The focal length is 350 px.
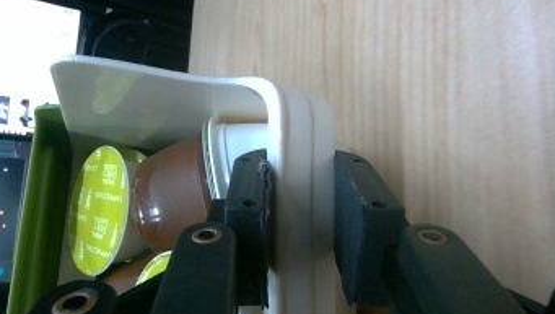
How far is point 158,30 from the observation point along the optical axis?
93.3 centimetres

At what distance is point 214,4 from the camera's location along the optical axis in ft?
1.39

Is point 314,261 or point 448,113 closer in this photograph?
point 314,261

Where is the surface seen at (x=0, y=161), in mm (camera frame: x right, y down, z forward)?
(-1126, 19, 1386)

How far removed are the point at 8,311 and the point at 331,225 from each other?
130 mm

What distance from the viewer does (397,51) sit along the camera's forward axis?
0.478ft

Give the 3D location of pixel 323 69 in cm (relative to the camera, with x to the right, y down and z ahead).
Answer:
(2.4, -4.7, 19.4)

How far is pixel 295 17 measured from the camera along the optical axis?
0.755 feet

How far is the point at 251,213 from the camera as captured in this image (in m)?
0.07

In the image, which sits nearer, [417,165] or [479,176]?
[479,176]

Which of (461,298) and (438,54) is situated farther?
(438,54)

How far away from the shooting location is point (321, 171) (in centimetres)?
9.6

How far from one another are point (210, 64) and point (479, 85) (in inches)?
13.35

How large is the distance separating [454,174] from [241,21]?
263 millimetres

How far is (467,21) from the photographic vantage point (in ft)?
0.39

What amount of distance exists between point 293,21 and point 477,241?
17.6 centimetres

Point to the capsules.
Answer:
(103,210)

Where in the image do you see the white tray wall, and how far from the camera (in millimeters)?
[297, 178], 92 millimeters

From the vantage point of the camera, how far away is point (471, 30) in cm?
11.7
